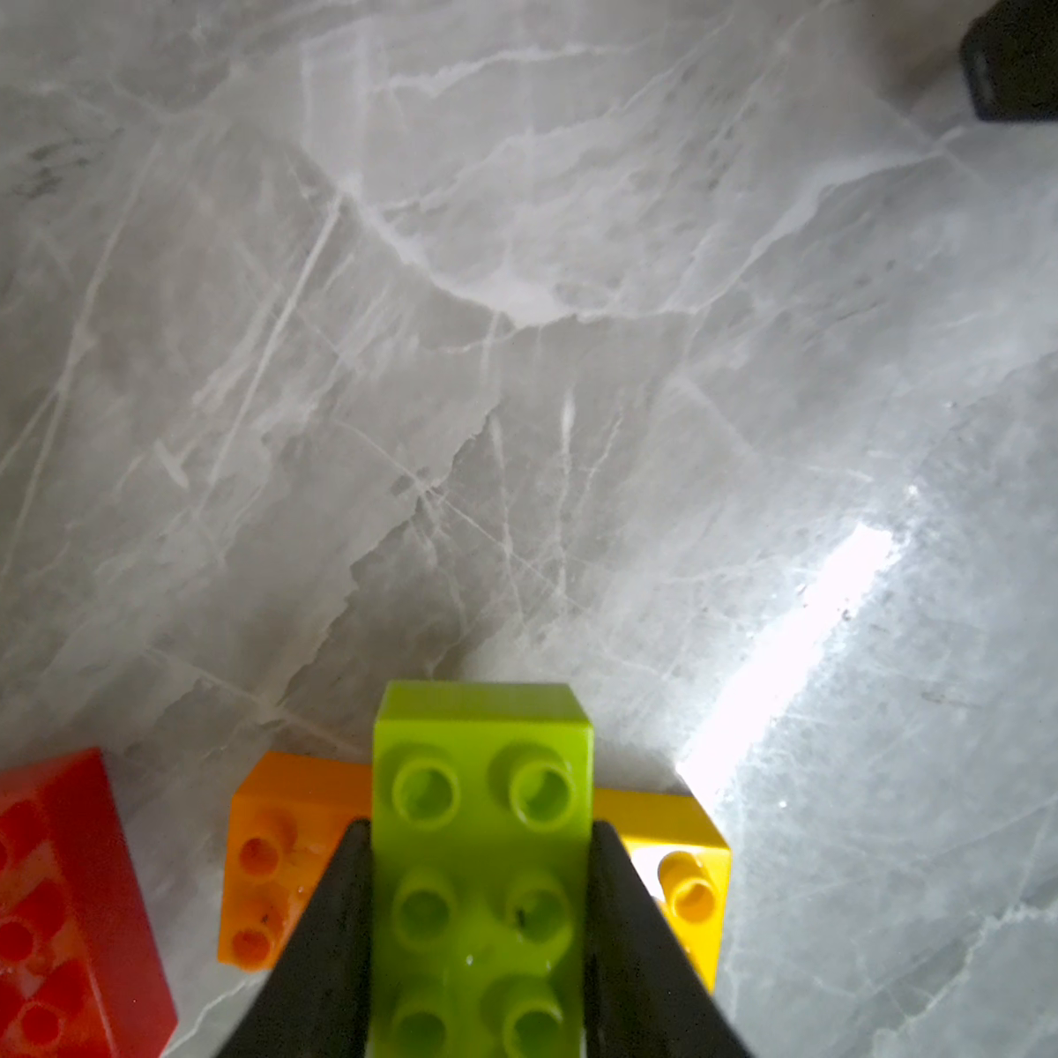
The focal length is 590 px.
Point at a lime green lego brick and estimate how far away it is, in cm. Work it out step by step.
Location: (483, 751)
Opposite edges: (375, 869), (586, 872)
Size in pixels = sqrt((586 - 375)^2 + (872 - 869)^2) = 211 px
Real size ≈ 3.0 cm
Depth = focal length * real size / size in pixels = 590 * 3.0 / 211 = 8.4 cm
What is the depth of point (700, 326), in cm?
12.6
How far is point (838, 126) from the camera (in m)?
0.123
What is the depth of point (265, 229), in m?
0.125
